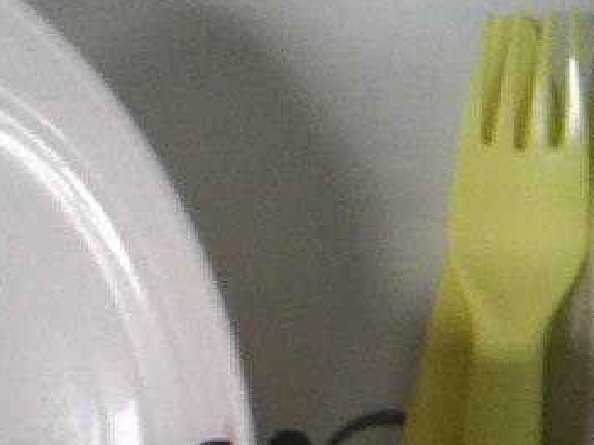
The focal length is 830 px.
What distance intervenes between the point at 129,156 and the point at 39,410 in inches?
2.03

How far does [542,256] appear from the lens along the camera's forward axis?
156 millimetres

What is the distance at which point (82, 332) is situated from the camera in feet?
0.501

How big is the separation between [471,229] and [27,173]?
0.084 m

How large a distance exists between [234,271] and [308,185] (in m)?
0.025

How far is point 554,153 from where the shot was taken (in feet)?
0.524

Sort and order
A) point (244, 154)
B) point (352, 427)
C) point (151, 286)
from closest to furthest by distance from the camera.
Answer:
point (151, 286) → point (352, 427) → point (244, 154)

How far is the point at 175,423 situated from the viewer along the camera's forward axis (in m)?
0.144

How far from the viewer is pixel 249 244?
0.607 feet

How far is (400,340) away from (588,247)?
0.040m

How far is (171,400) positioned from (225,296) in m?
0.042

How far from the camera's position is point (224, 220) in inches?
7.42

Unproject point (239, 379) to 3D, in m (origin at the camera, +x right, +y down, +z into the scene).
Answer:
(-0.009, 0.024, 0.124)

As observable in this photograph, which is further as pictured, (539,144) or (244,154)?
(244,154)

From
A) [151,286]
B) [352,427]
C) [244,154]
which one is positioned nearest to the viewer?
[151,286]

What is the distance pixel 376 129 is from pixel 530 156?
35mm

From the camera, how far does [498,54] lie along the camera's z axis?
0.166 m

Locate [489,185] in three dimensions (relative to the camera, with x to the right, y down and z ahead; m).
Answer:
(0.036, -0.007, 0.161)

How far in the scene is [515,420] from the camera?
147 millimetres

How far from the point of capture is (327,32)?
19.2cm

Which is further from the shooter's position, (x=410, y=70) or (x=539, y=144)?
(x=410, y=70)

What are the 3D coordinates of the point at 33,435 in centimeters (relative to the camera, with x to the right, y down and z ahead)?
(-5.0, 4.0, 15.3)

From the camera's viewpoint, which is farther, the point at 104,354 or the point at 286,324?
the point at 286,324
